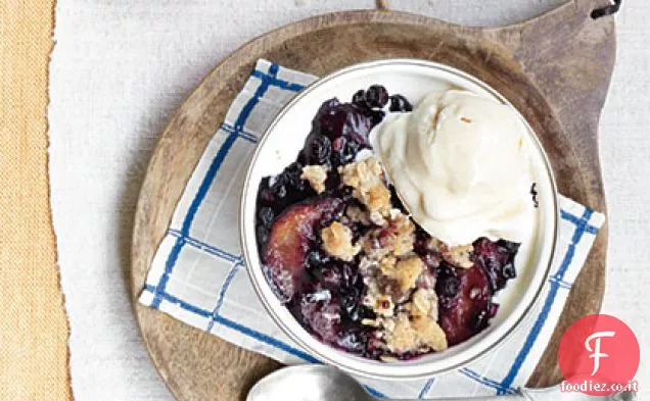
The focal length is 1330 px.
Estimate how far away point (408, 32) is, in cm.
57.9
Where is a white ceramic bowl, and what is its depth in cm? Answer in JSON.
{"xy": [415, 90], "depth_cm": 54.1}
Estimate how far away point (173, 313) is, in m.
0.58
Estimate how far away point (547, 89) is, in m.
0.58
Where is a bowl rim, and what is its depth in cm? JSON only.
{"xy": [253, 248], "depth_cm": 53.6}
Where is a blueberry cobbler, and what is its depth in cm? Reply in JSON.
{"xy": [378, 238], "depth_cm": 52.8}
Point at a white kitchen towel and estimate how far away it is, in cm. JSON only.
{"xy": [230, 297], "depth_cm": 58.1}
